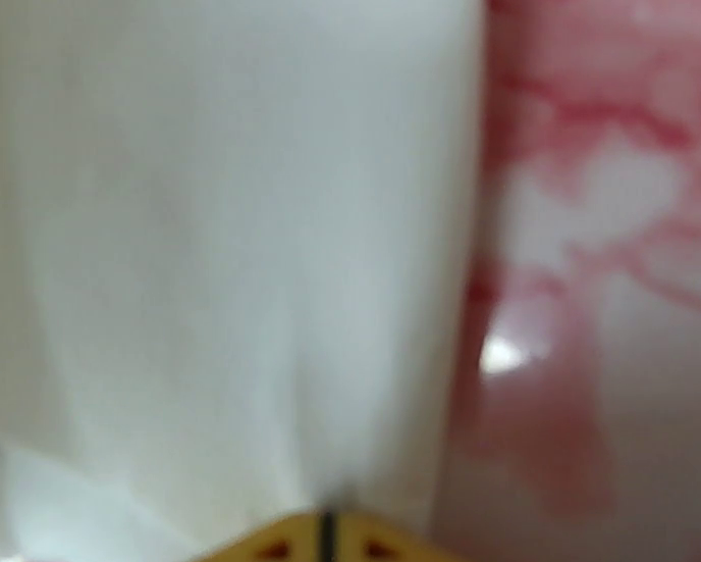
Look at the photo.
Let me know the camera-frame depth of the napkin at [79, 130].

The napkin at [79, 130] sits about 99 mm away.

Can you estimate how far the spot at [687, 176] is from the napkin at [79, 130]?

86 mm

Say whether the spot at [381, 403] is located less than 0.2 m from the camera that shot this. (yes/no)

yes

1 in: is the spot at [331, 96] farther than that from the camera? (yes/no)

yes

